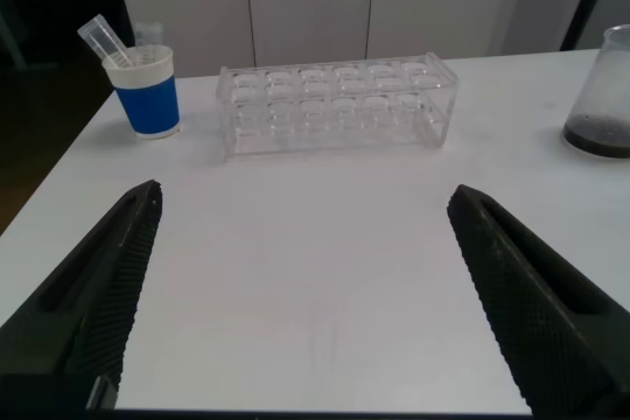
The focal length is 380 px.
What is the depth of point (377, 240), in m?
0.307
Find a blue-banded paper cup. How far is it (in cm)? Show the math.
Location: (142, 83)
Endpoints: (139, 65), (159, 137)
Apparent size = sqrt((159 - 139)^2 + (137 - 65)^2) = 75 px
Actual size: about 8.8 cm
Distance = focal length * actual size / apparent size = 380 * 8.8 / 75 = 44.6 cm
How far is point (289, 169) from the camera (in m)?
0.393
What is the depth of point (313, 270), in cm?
28.9
